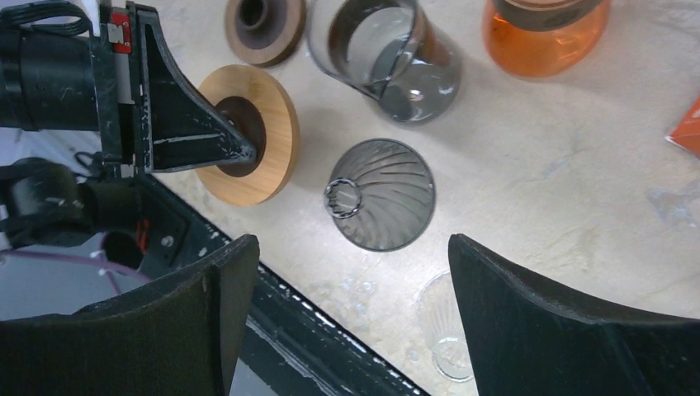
From the end effector fingertips to the orange carafe it is 21 centimetres.
The estimated depth of the orange cardboard box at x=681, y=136 from the camera is 24 centimetres.
Seen from the wrist camera, the orange cardboard box is offset from the fingertips by 22 centimetres to the right.
